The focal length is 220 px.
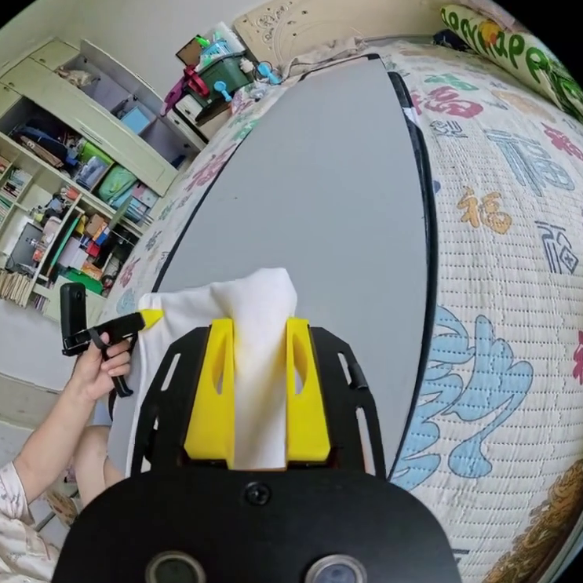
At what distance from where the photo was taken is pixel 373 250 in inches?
10.78

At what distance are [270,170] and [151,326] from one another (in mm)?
446

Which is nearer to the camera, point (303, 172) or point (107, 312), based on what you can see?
point (303, 172)

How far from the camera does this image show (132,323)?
32.5 centimetres

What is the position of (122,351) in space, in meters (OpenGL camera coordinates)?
(-0.319, -0.106, -0.332)

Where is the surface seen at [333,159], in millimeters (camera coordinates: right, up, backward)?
(91, 265, -413)

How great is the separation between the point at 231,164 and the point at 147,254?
44.5 centimetres

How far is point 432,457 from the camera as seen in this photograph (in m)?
0.155

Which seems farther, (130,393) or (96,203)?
(96,203)

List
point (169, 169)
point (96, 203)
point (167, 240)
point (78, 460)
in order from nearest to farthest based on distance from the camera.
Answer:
1. point (78, 460)
2. point (167, 240)
3. point (96, 203)
4. point (169, 169)

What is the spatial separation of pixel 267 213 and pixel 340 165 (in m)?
0.168

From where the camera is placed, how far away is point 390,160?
340mm

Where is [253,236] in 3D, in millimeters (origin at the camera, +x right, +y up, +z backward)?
(-67, 102, -405)

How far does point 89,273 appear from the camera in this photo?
2.183 m

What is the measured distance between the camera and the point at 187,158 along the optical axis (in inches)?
116.21

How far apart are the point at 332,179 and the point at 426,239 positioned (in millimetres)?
209

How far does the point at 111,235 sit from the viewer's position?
2156 millimetres

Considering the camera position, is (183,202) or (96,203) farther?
(96,203)

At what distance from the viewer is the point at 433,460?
0.153m

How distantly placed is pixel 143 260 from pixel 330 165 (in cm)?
72.2

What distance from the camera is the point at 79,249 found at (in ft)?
6.736

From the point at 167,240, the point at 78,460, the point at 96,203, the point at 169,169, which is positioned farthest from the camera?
the point at 169,169

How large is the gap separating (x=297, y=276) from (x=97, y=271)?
3.302 meters
